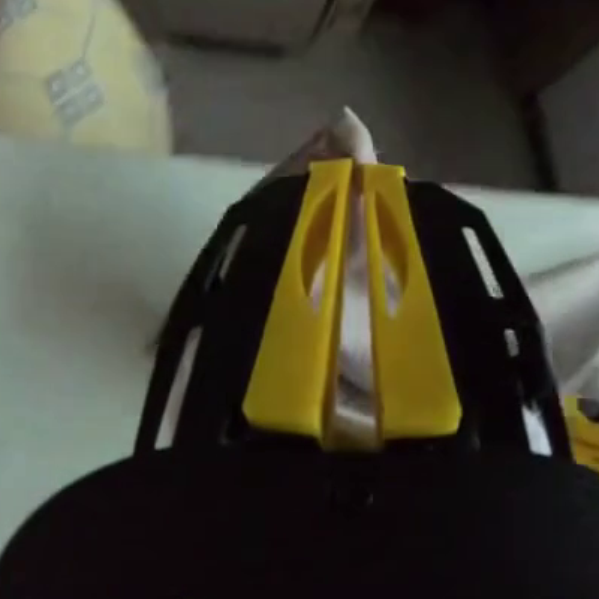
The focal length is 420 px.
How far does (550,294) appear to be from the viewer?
274mm

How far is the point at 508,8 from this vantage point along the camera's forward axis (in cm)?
120.5

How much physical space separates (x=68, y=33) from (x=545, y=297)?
1.915 ft

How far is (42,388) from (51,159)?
0.119 metres

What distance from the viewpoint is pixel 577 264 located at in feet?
0.939

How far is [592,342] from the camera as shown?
0.278m

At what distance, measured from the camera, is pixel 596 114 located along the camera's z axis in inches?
40.09

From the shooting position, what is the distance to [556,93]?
115.9cm

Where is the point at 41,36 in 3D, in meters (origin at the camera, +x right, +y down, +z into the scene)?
(-0.329, -0.282, 0.393)

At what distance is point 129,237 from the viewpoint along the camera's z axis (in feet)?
0.705

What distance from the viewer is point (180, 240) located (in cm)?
22.2

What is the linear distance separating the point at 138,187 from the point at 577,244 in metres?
0.320

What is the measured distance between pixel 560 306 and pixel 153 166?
0.290 m

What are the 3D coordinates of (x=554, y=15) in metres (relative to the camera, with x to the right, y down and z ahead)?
(0.865, -0.916, 1.014)

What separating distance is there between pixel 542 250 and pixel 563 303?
43mm

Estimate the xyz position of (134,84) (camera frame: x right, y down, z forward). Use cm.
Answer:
(-23.1, -26.6, 49.0)

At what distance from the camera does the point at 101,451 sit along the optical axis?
202 mm
